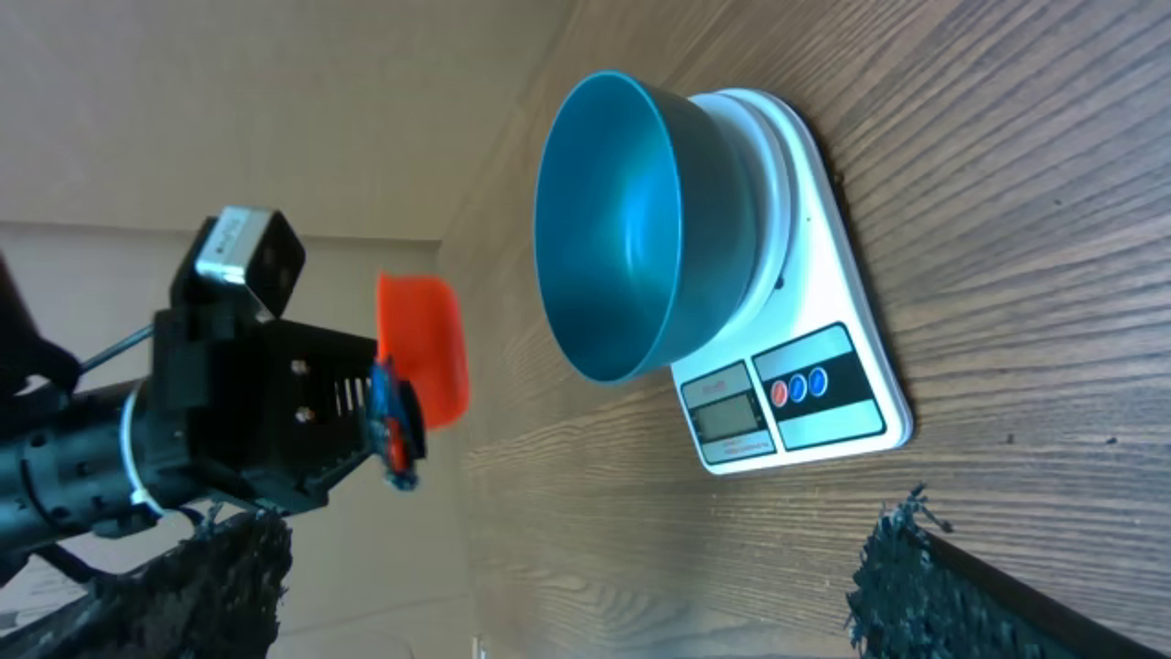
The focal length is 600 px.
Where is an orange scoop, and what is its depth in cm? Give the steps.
Position in the image: (421, 330)
Edge pixels: (377, 354), (463, 344)
Size in pixels = sqrt((463 - 377)**2 + (354 - 344)**2) = 87 px
Actual size ~ 3.3 cm
Depth = focal length * actual size / size in pixels = 600 * 3.3 / 87 = 22.8 cm
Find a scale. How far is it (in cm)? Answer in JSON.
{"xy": [791, 394], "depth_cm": 31.6}
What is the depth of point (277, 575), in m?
0.093
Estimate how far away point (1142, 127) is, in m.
0.197
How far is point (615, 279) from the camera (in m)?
0.405
